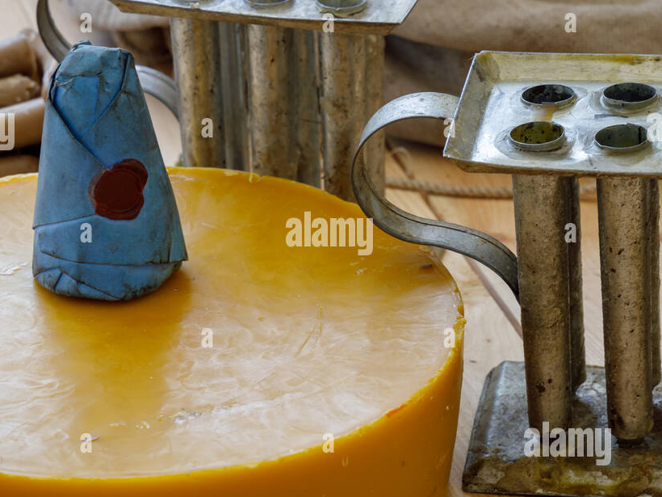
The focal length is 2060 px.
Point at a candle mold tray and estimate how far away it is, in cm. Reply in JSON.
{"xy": [623, 105], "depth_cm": 114.0}
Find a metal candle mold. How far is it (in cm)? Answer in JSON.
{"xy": [543, 272], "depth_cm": 114.7}
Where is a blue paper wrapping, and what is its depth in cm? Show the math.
Pixel: (102, 185)
Opposite edges: (90, 44), (111, 298)
Apparent size = √((111 − 90)² + (298 − 44)²) = 255 px
Real size ≈ 14.3 cm
Depth = focal length × real size ÷ apparent size = 2060 × 14.3 ÷ 255 = 115.5 cm
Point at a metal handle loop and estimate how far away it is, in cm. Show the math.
Pixel: (416, 223)
Opposite edges: (374, 113), (515, 296)
Apparent size = √((515 − 374)² + (296 − 113)²) = 231 px
Real size ≈ 13.3 cm
Depth = focal length × real size ÷ apparent size = 2060 × 13.3 ÷ 231 = 118.6 cm
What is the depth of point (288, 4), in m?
1.238
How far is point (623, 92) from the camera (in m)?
1.160
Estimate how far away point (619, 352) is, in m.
1.154
